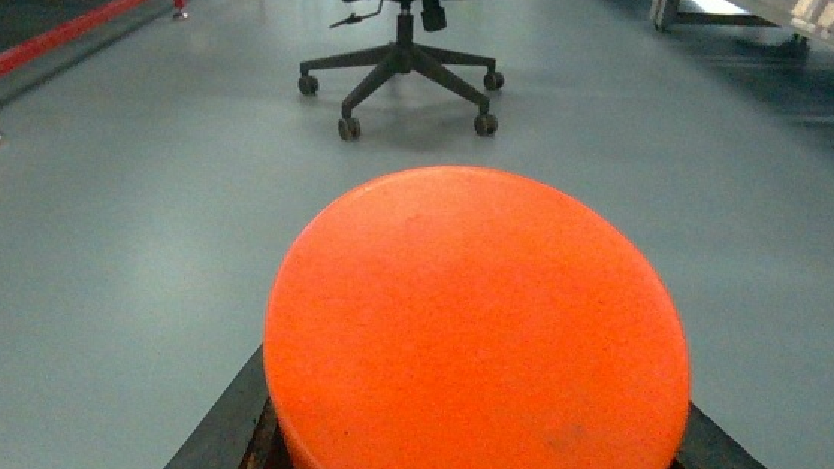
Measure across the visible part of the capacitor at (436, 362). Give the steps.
Real size ≈ 4.6 cm
Opposite edges: (265, 362), (689, 362)
Size in the image = 689 − 265 = 424 px
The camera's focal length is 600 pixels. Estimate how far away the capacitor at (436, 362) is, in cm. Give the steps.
Depth = focal length × real size ÷ size in the image = 600 × 4.6 ÷ 424 = 6.5 cm
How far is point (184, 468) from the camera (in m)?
0.067
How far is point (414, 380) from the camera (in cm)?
6.2
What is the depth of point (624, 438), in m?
0.060
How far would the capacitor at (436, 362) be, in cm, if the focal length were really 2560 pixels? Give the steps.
Depth = focal length × real size ÷ size in the image = 2560 × 4.6 ÷ 424 = 27.8 cm
